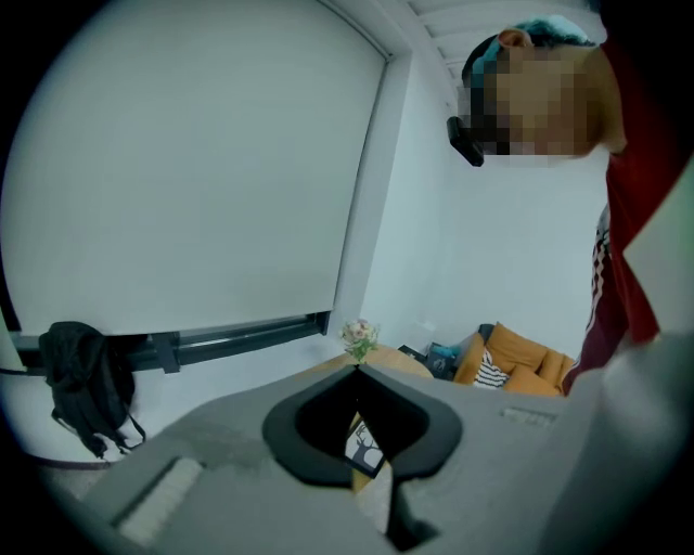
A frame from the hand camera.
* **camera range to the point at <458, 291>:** 4.6 ft.
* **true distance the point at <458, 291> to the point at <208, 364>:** 6.2 ft.
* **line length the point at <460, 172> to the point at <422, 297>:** 4.4 ft.
